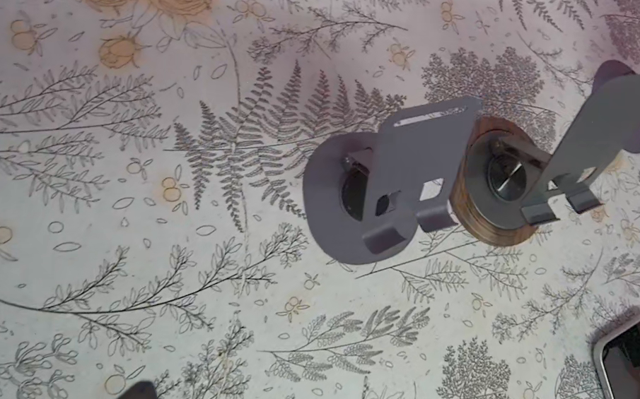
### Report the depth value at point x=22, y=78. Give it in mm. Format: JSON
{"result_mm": 280}

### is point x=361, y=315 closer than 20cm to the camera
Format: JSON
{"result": false}

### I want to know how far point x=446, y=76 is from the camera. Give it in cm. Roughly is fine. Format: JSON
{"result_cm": 35}

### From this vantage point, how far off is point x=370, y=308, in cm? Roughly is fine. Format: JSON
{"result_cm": 32}

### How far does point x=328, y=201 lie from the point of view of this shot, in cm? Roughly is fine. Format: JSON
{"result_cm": 32}

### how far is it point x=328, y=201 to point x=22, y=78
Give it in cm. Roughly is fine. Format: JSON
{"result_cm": 18}

